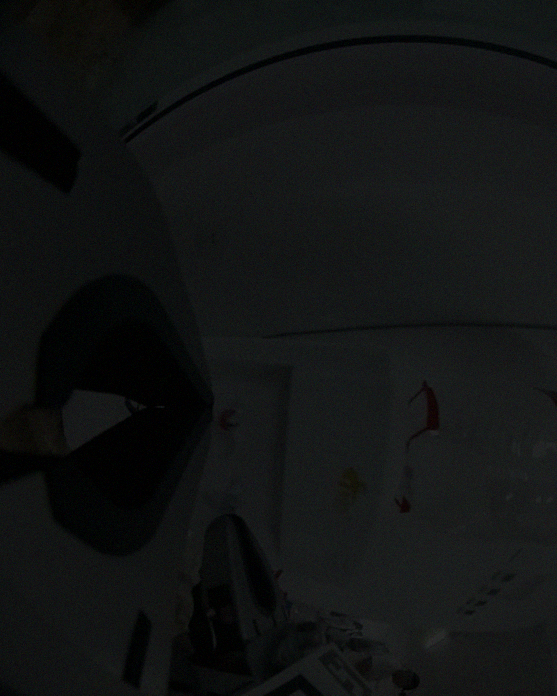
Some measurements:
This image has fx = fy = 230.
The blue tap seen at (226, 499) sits 9.7 inches from the camera.
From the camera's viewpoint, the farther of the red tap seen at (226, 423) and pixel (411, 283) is pixel (411, 283).
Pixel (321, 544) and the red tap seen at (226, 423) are 7.0 inches apart.
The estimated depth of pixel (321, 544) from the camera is 7.8 inches.
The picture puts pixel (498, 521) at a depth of 6.5 inches.
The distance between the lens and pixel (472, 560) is 15.6 inches.
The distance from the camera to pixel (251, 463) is 11.2 inches.
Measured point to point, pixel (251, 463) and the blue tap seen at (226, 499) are 2.3 inches apart.
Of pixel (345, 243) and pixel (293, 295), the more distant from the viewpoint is pixel (293, 295).
